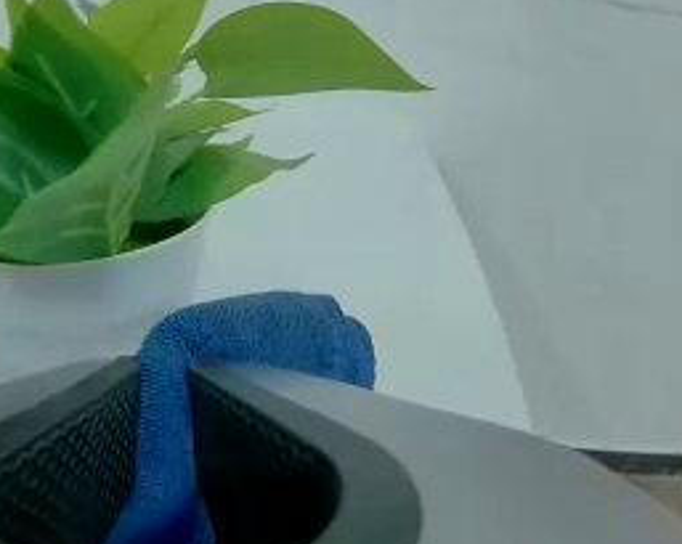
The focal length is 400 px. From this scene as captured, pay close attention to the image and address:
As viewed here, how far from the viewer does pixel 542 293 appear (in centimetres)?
91.2

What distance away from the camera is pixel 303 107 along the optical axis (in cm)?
79.5

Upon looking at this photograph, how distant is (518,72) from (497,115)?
0.087 meters

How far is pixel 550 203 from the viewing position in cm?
82.1

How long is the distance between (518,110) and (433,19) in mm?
229

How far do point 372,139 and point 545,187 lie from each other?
351 millimetres

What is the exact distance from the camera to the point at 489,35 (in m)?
0.688

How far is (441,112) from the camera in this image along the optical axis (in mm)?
768

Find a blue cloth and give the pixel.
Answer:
(147, 540)

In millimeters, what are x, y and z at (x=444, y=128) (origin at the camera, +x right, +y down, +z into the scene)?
(210, -263, 781)

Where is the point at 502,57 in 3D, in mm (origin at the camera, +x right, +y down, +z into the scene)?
(321, -367, 704)

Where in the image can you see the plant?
[67, 131]

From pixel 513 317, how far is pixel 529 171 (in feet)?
1.045

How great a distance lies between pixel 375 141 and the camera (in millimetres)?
807

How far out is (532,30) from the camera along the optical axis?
2.216 ft

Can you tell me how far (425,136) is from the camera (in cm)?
79.4
